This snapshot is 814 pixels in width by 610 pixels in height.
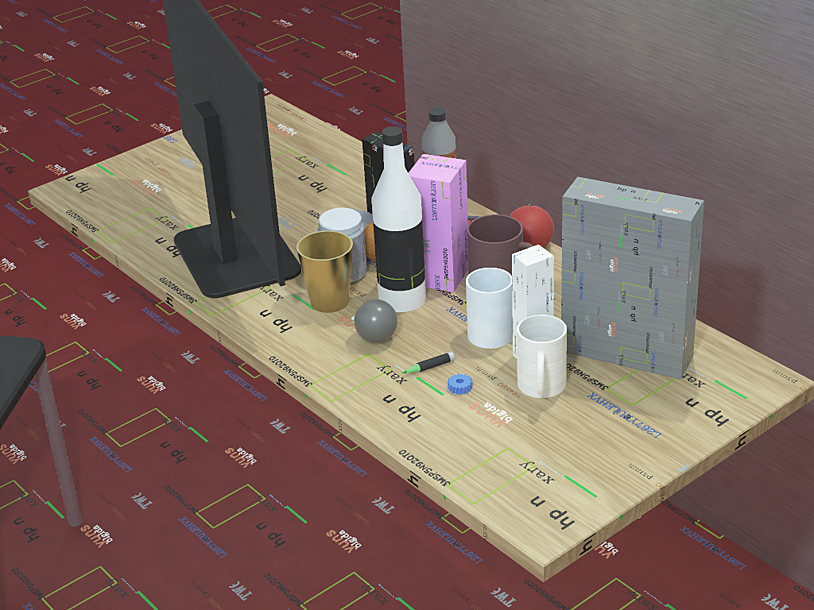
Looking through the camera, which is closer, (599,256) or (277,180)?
(599,256)

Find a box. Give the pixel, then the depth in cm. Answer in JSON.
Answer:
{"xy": [443, 219], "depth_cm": 237.5}

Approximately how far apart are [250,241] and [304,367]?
14.52 inches

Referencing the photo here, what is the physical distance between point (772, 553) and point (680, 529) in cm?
20.1

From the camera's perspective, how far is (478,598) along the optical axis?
2.980m

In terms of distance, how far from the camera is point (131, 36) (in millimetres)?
5299

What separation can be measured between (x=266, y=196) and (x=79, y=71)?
3050mm

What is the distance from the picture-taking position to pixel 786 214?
102.62 inches

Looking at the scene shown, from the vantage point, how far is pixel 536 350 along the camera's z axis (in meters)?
2.162

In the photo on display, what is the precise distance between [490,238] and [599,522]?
0.633 meters

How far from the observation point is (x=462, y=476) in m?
2.074

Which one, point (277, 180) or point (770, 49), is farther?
point (277, 180)

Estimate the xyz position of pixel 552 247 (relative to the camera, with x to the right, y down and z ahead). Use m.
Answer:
(0.243, -0.096, 2.544)

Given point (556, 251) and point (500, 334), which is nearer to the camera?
point (500, 334)

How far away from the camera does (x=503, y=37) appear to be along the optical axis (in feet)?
9.848

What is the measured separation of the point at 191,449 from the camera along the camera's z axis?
340.2 centimetres

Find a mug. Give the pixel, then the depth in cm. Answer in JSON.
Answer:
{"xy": [541, 356], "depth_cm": 214.8}

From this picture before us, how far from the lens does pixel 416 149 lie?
3389 mm

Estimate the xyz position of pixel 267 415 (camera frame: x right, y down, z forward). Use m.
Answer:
(-0.319, 0.254, 3.491)
